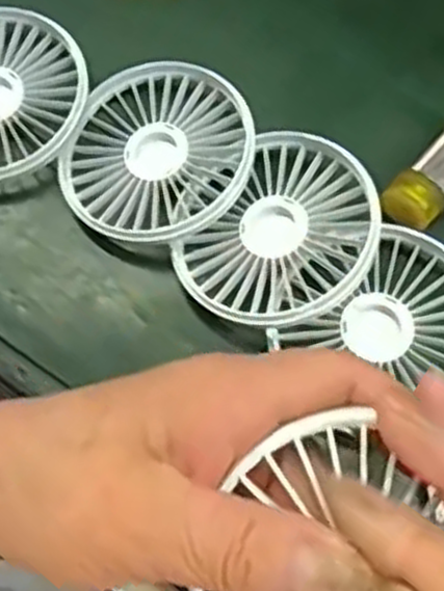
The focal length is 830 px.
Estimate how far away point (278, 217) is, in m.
0.342
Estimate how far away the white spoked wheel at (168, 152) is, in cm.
37.4
